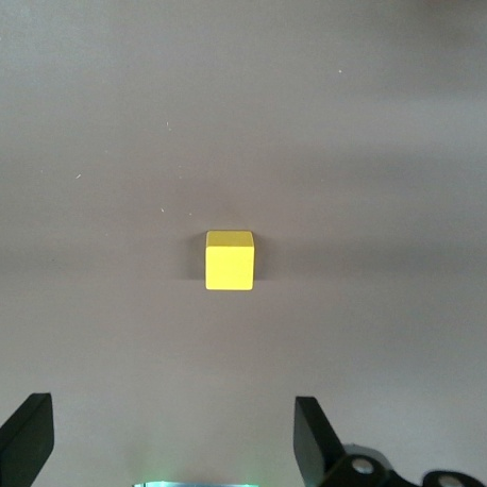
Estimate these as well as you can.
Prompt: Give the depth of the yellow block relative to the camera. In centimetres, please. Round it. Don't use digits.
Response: forty-two centimetres

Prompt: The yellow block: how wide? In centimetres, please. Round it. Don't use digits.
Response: five centimetres

